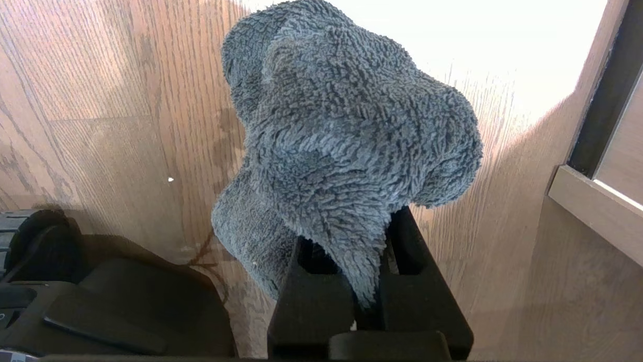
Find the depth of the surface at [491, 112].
0.488 meters
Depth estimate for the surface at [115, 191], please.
0.473 meters
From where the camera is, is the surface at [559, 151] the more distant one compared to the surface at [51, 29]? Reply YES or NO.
YES
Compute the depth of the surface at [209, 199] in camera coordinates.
0.499 meters
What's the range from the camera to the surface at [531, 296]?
0.692 meters
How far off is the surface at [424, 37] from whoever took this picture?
0.434 meters
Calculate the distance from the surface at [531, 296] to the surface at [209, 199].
0.668 meters
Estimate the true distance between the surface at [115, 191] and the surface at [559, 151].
0.670 meters
